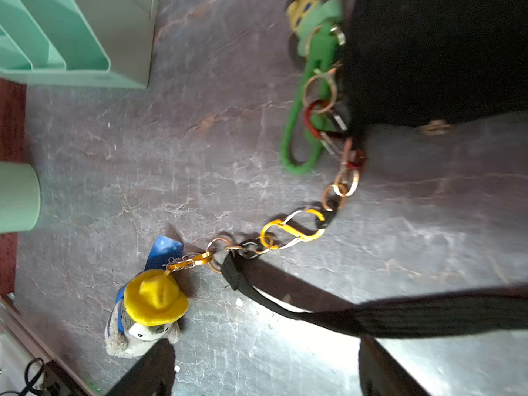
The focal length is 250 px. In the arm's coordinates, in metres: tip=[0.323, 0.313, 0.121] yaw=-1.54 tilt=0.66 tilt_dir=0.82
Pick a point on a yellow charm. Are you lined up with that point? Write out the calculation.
Yellow charm: pixel (154, 297)
Where the gripper would land if lowered vertically: (332, 279)
Error right in the image ≈ -0.146 m
Error up in the image ≈ -0.025 m
Image right, in the arm's axes = (cos(yaw), sin(yaw)) = (cos(-1.54), sin(-1.54)) = (0.031, -1.000)
Image up, in the arm's axes = (-sin(yaw), cos(yaw)) = (1.000, 0.031)
Move = error right · image right + error up · image up = -0.146 · (0.031, -1.000) + (-0.025) · (1.000, 0.031) = (-0.030, 0.145) m
New position = tip + move = (0.323, 0.313) + (-0.030, 0.145) = (0.293, 0.458) m
Length of the move = √((-0.030)² + 0.145²) = 0.148 m
Lined up (within 0.02 m)? 0.148 ≥ 0.02, so no
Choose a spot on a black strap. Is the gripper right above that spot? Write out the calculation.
Black strap: pixel (450, 314)
Where the gripper would land if lowered vertically: (332, 279)
Error right in the image ≈ 0.072 m
Error up in the image ≈ -0.010 m
Image right, in the arm's axes = (cos(yaw), sin(yaw)) = (cos(-1.54), sin(-1.54)) = (0.031, -1.000)
Image up, in the arm's axes = (-sin(yaw), cos(yaw)) = (1.000, 0.031)
Move = error right · image right + error up · image up = 0.072 · (0.031, -1.000) + (-0.010) · (1.000, 0.031) = (-0.008, -0.072) m
New position = tip + move = (0.323, 0.313) + (-0.008, -0.072) = (0.315, 0.241) m
Length of the move = √((-0.008)² + (-0.072)²) = 0.072 m
Lined up (within 0.02 m)? 0.072 ≥ 0.02, so no
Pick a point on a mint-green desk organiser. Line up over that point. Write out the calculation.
Mint-green desk organiser: pixel (33, 38)
Where the gripper would land if lowered vertically: (332, 279)
Error right in the image ≈ -0.349 m
Error up in the image ≈ 0.240 m
Image right, in the arm's axes = (cos(yaw), sin(yaw)) = (cos(-1.54), sin(-1.54)) = (0.031, -1.000)
Image up, in the arm's axes = (-sin(yaw), cos(yaw)) = (1.000, 0.031)
Move = error right · image right + error up · image up = -0.349 · (0.031, -1.000) + 0.240 · (1.000, 0.031) = (0.229, 0.356) m
New position = tip + move = (0.323, 0.313) + (0.229, 0.356) = (0.552, 0.669) m
Length of the move = √(0.229² + 0.356²) = 0.423 m
Lined up before moving (within 0.02 m)? 0.423 ≥ 0.02, so no
